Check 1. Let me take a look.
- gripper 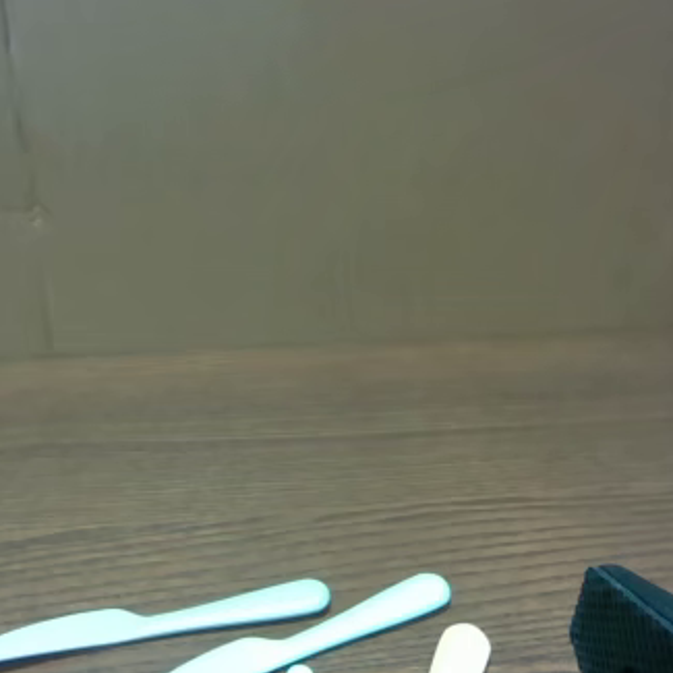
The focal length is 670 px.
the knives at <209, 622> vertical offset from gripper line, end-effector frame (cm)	18.6 down
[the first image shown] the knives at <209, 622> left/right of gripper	left
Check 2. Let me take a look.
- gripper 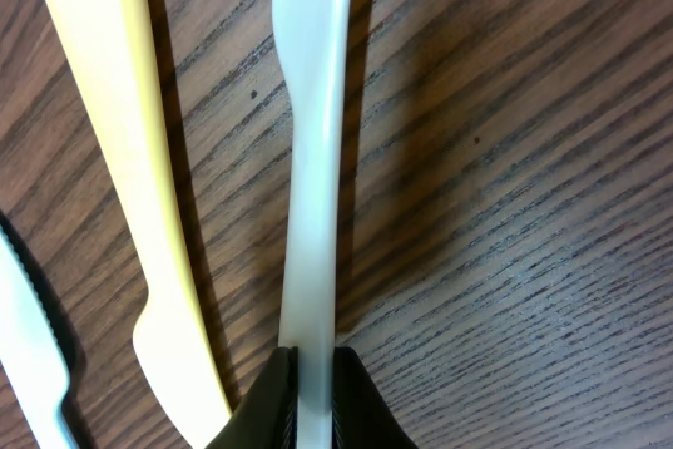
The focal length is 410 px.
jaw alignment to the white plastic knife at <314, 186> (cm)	0.1 to the right, 4.1 up
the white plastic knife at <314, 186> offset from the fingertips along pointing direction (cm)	1.2
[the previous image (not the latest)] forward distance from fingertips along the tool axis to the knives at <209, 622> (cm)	17.6
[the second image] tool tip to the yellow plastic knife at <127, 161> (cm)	6.3
